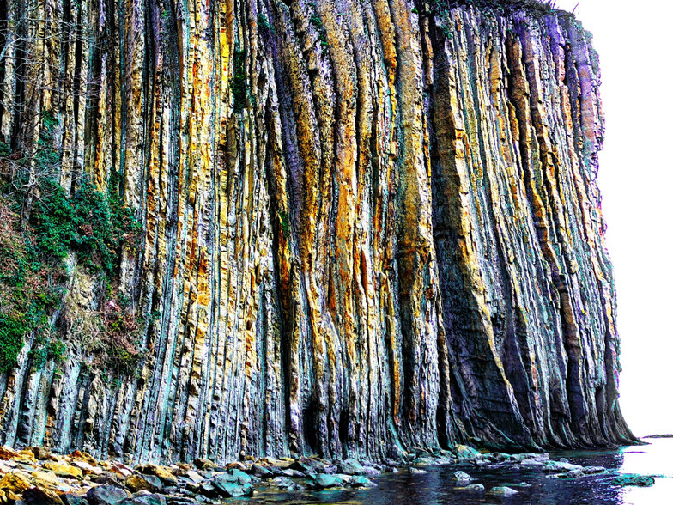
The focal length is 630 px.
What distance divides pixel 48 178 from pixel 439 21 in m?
19.4

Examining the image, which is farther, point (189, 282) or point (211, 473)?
point (189, 282)

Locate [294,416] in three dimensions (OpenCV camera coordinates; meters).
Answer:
(-1.15, 4.61, 17.90)

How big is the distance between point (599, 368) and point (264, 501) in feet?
65.7

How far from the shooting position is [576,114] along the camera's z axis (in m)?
31.6

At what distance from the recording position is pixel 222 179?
60.6 feet

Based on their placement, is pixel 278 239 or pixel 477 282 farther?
pixel 477 282

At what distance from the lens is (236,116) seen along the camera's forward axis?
765 inches

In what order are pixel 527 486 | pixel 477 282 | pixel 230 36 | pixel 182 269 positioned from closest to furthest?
pixel 527 486 → pixel 182 269 → pixel 230 36 → pixel 477 282

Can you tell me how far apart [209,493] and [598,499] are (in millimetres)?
7114

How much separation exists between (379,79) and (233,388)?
13.0 m

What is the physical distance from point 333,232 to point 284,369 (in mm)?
4859

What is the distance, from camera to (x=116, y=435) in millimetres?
13824

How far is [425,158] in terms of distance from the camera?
24.5m

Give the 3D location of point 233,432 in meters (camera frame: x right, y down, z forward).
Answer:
(-2.60, 4.59, 16.39)

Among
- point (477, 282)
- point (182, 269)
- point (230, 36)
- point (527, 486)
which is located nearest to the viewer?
point (527, 486)

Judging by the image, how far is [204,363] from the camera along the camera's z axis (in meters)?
16.2

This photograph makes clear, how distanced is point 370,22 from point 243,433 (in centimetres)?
1641

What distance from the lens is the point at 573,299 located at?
1044 inches

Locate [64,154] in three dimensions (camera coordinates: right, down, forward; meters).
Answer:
(-6.61, -2.41, 15.83)

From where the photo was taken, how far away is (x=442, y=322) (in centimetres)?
2299

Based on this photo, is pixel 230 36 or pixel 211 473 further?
pixel 230 36

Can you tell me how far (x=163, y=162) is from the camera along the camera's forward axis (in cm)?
1724
